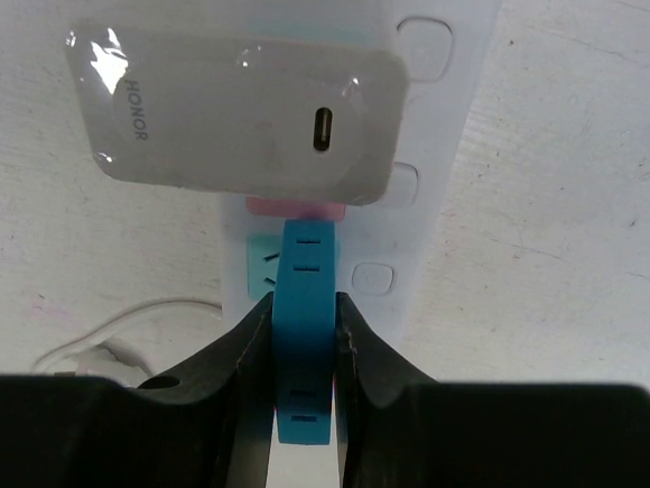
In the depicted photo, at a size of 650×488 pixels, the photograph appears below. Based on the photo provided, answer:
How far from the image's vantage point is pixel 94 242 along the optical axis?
20.2 centimetres

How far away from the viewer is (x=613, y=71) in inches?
5.82

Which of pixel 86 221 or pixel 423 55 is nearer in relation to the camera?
pixel 423 55

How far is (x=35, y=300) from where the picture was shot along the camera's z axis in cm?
22.6

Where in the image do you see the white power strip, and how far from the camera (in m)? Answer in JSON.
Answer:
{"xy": [461, 126], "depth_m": 0.131}

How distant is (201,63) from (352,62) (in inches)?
0.92

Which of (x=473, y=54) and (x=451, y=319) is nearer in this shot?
(x=473, y=54)

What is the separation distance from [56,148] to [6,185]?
0.034 metres

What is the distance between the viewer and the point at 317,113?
7.2 cm

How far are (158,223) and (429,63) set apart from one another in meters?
0.132

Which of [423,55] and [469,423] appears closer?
[469,423]

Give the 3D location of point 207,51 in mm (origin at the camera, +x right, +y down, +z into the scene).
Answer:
(-18, -29, 67)

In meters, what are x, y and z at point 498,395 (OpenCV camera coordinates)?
(0.013, 0.012, 0.033)

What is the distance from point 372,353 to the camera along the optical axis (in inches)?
3.64

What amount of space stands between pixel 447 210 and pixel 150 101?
13.8 cm

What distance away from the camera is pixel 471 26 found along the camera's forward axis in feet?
0.376

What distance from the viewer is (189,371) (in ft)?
0.267

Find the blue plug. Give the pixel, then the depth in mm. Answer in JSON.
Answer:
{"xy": [306, 265], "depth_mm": 126}

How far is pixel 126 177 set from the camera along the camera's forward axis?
0.081 metres
